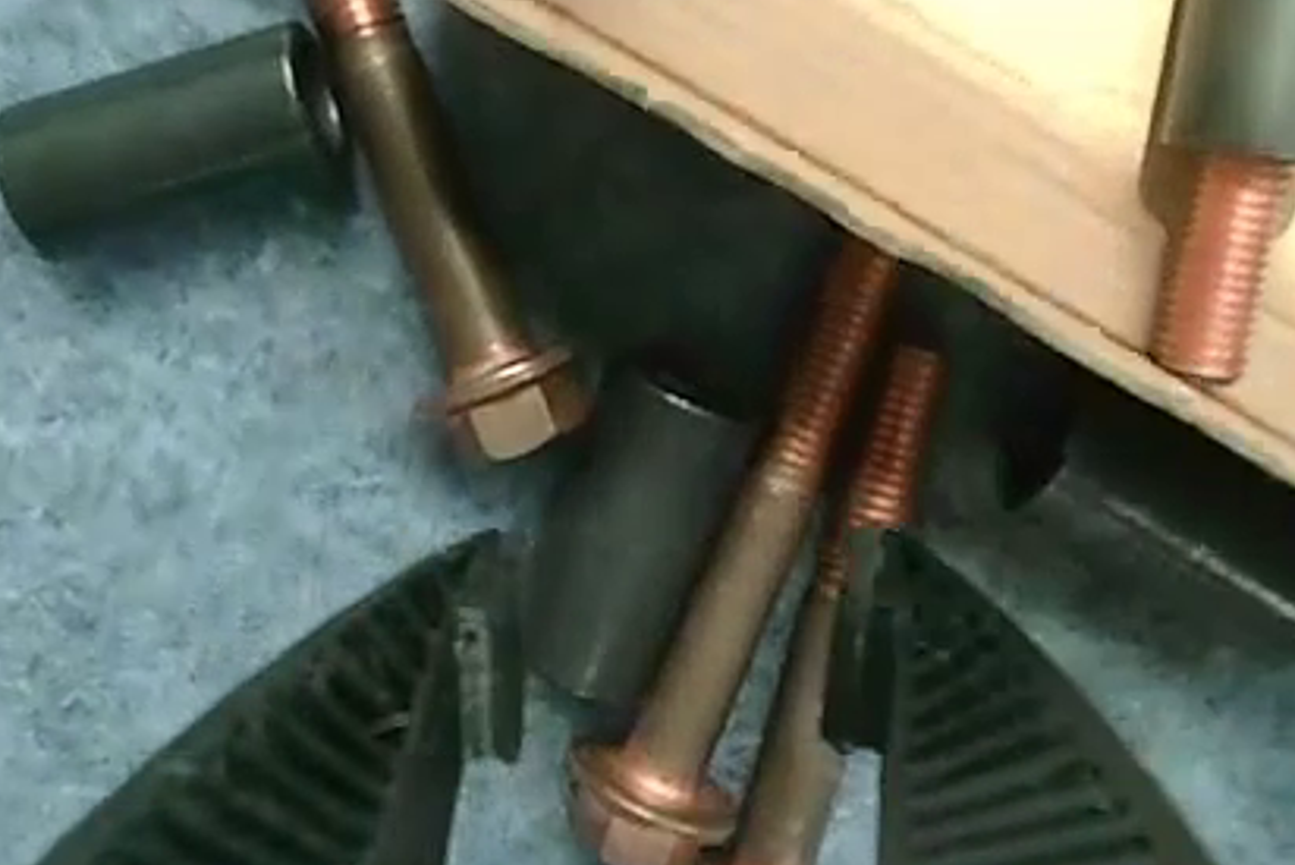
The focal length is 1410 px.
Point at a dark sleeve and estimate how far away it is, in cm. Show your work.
Pixel: (171, 133)
Endpoints: (4, 198), (336, 103)
Size in the image = √((336 − 4)² + (198 − 103)²) = 345 px
Physical size ≈ 3.6 cm
Depth = focal length × physical size ÷ size in the image = 1410 × 3.6 ÷ 345 = 14.7 cm
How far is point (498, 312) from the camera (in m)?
0.153
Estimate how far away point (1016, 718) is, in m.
0.105
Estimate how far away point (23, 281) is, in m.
0.166
